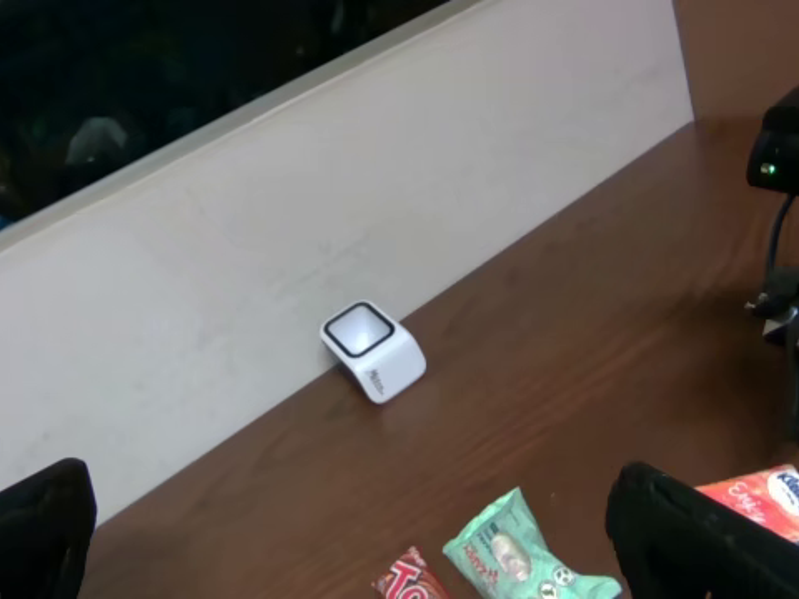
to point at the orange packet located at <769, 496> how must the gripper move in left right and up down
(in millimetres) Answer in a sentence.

Shift 292 mm to the right and 211 mm down.

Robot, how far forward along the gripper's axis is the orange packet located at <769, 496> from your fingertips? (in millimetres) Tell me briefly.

Around 201 mm to go.

